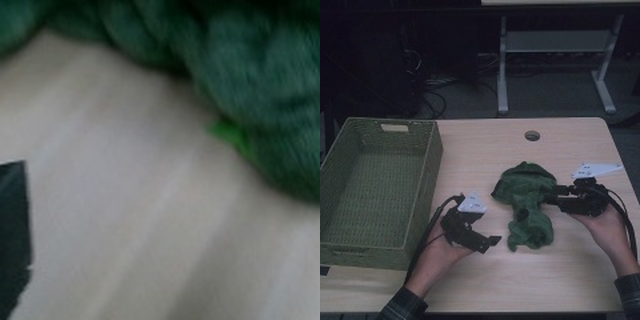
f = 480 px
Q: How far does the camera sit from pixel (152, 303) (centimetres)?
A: 14.2 cm.
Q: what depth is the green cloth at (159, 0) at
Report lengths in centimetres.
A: 15.9 cm.
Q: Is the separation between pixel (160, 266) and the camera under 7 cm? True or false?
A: False.
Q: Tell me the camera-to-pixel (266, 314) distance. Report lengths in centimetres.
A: 14.3 cm.
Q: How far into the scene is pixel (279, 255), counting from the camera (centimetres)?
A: 15.2 cm.
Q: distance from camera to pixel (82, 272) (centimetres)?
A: 14.4 cm.
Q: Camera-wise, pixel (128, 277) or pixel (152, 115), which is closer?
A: Pixel (128, 277).
